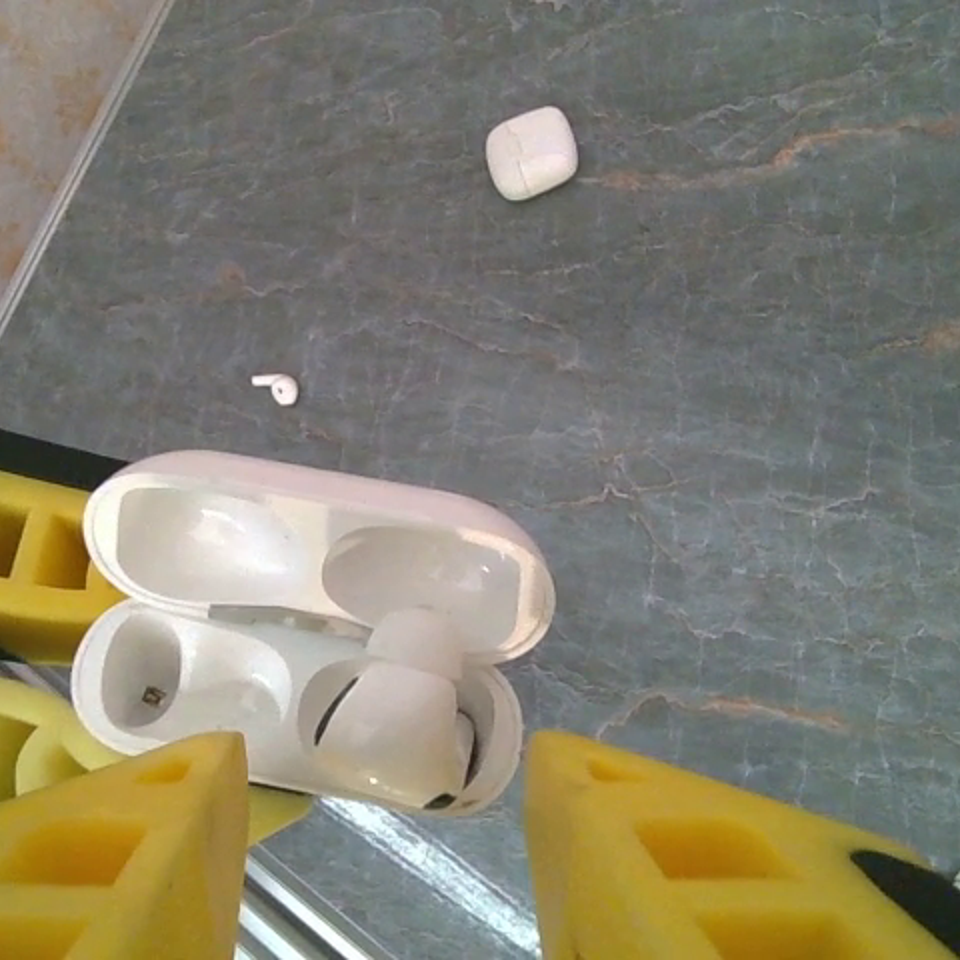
In the wrist-mounted camera's picture, how far above or below the tool's aim does the white charging case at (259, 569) appear? I need it in mm. Roughly is fine.
It's 16 mm up.
How far the fingers are from the earbud at (397, 735)? I need it in mm. Roughly is fine.
Estimated at 4 mm.
how far forward along the gripper's axis is the white charging case relative to the finger tips
I need it in mm. Roughly is fine.
18 mm.
